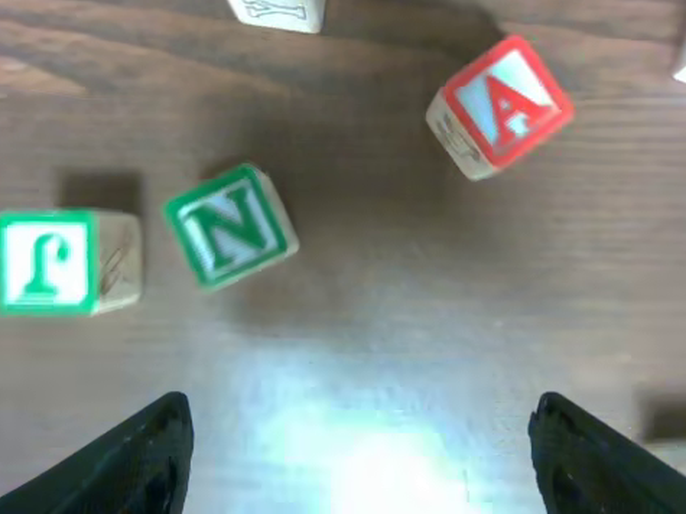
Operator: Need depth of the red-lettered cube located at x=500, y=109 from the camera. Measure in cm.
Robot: 13.7 cm or so.
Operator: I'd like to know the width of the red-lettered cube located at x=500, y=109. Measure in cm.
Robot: Maybe 3.8 cm.
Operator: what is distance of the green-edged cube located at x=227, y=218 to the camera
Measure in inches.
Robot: 5.4 in or so.
